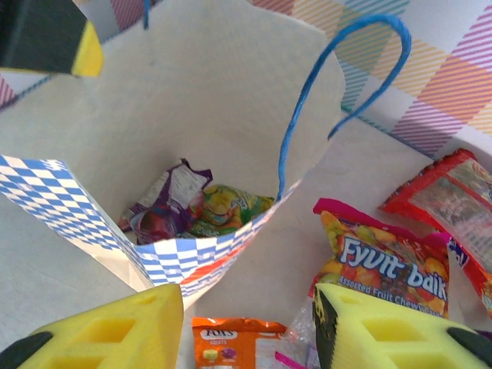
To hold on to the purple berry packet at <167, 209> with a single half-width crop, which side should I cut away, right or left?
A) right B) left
A

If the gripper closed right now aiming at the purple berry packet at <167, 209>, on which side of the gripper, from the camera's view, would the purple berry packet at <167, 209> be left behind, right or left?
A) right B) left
B

